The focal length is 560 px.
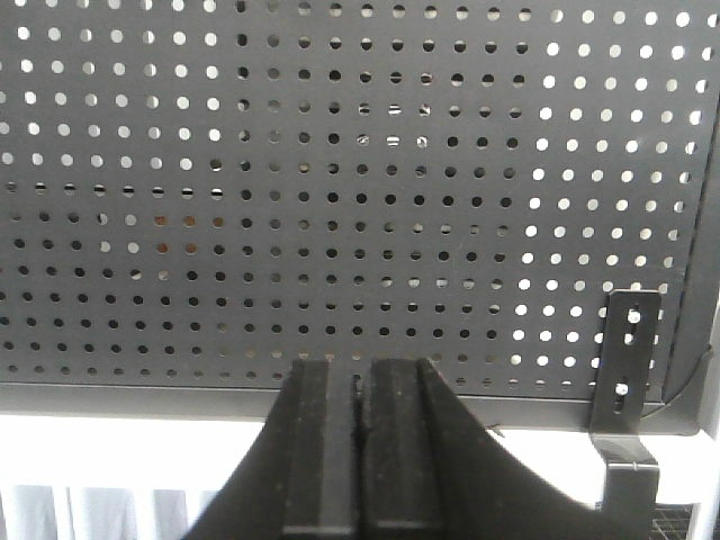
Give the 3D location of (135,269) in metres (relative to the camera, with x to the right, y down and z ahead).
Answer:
(-0.127, 0.010, 0.318)

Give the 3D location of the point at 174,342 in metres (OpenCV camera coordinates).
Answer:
(-0.109, 0.054, 0.331)

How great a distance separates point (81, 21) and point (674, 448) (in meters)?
0.409

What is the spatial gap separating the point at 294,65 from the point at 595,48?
154mm

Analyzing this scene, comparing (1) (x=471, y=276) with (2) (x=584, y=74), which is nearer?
(2) (x=584, y=74)

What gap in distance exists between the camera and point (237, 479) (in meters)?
0.074

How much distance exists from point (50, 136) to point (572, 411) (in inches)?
13.25

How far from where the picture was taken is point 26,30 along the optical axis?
0.286 metres

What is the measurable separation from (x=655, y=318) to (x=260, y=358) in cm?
23.0

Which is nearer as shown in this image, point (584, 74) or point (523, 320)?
point (584, 74)

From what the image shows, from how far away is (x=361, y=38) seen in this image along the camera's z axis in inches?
11.25

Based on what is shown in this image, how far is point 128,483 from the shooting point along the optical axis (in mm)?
321

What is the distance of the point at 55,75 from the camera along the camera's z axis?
0.291 m

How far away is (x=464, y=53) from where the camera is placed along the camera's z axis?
28.6 cm

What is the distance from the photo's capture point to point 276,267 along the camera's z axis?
12.50 inches

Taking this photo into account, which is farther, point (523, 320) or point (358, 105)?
point (523, 320)

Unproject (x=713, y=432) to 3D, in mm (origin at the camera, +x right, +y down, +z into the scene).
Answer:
(214, 109, 338)

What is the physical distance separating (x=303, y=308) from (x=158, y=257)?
8.7 cm

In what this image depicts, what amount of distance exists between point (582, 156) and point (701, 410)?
0.179 m

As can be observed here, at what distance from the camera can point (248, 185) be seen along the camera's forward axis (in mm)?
305

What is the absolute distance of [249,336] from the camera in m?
0.329
